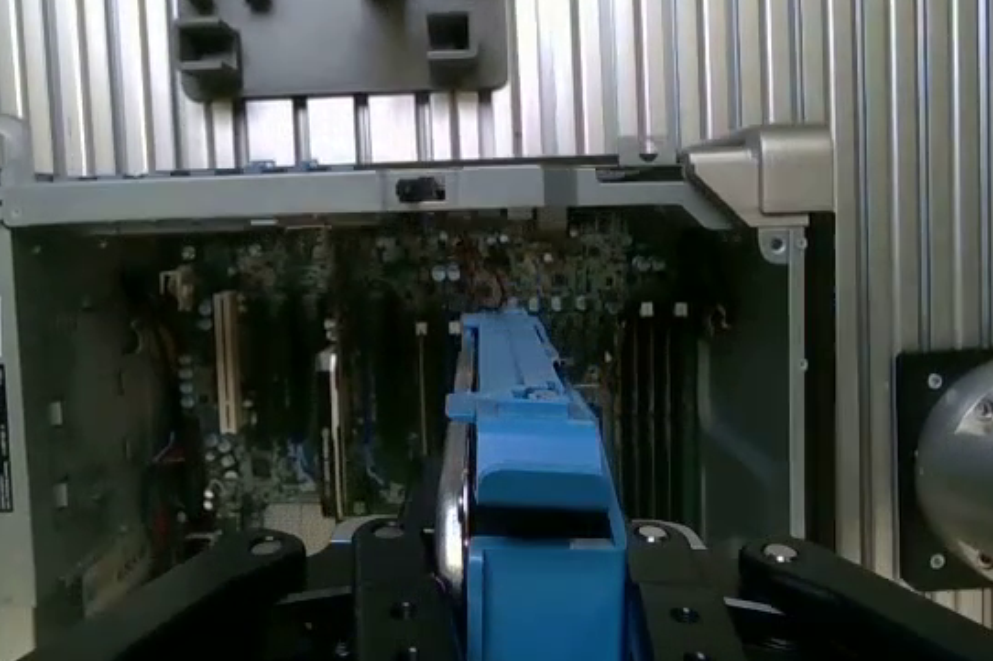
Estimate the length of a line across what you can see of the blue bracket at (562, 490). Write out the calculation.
Real size ≈ 2.0 cm
Endpoints: (473, 498), (613, 486)
Apparent size = √((613 - 473)² + (498 - 486)²) = 141 px
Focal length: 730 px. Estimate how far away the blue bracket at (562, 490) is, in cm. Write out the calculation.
Depth = focal length · real size / apparent size = 730 · 2.0 / 141 = 10.4 cm
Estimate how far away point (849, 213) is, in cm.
46.0
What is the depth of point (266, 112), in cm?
45.6
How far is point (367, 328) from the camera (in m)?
0.451
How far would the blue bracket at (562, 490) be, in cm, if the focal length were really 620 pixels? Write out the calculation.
Depth = focal length · real size / apparent size = 620 · 2.0 / 141 = 8.8 cm
